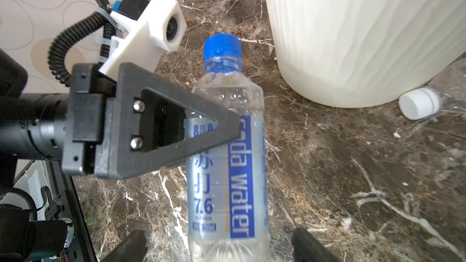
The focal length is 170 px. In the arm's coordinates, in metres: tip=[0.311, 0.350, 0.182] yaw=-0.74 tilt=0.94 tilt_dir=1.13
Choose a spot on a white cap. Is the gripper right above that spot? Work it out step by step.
White cap: at (421, 103)
Spot straight below the gripper: (228, 235)
Gap right in the picture ~ 0.194 m
Gap up in the picture ~ 0.120 m
Picture right, in the arm's axes = (cos(yaw), sin(yaw)) = (cos(-0.74), sin(-0.74)) = (0.738, -0.674)
Picture up, in the arm's axes = (-sin(yaw), cos(yaw)) = (0.674, 0.738)
Move = gap right * picture right + gap up * picture up = 0.194 * (0.738, -0.674) + 0.120 * (0.674, 0.738) = (0.224, -0.042) m
New position = tip + move = (0.311, 0.350) + (0.224, -0.042) = (0.535, 0.308) m
Length of the move = sqrt(0.224**2 + (-0.042)**2) = 0.228 m
Lined up (within 0.02 m)? 0.228 >= 0.02, so no
